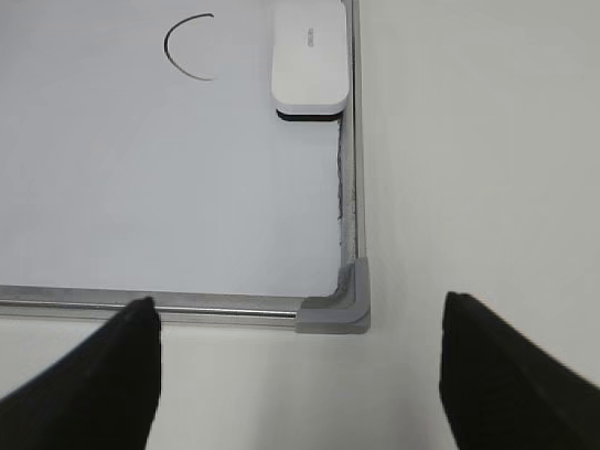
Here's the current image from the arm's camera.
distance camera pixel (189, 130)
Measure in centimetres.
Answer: I'd say 42.9 cm.
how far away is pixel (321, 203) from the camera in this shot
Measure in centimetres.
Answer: Maybe 38.4 cm.
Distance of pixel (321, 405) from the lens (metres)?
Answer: About 0.312 m.
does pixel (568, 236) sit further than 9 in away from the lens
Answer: yep
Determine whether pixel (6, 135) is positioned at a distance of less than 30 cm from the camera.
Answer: nope
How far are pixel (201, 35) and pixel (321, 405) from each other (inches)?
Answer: Around 13.7 in.
